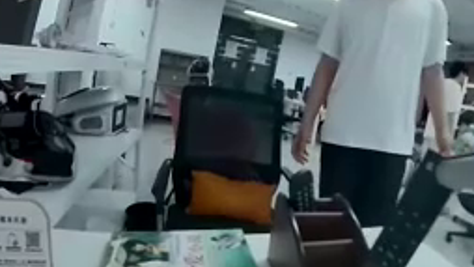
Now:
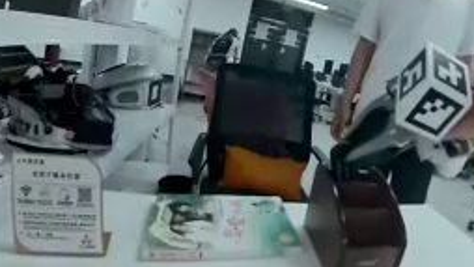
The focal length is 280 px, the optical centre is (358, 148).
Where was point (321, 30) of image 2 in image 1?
[292, 48]
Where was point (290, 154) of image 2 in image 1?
[259, 176]
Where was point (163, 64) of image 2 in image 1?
[128, 87]
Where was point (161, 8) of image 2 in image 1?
[127, 29]
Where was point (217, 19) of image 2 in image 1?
[186, 39]
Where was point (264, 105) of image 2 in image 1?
[230, 128]
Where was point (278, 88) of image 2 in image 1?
[247, 108]
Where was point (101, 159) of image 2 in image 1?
[61, 192]
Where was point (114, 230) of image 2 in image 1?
out of view
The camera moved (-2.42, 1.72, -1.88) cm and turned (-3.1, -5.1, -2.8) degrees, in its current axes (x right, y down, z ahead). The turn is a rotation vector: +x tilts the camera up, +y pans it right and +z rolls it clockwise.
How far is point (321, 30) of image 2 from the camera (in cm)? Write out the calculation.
Match in image 1: (292, 48)
Lens distortion: too large to triangulate
Depth by eye ≈ 488.2 cm
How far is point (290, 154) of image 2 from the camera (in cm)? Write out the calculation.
Match in image 1: (259, 176)
Lens distortion: small
Without the rotation = (259, 176) rotated by (3.1, 5.1, 2.8) degrees = (286, 156)
Parallax in x = 286 - 290 = -4 px, too small to triangulate
Depth by eye ≈ 132.1 cm
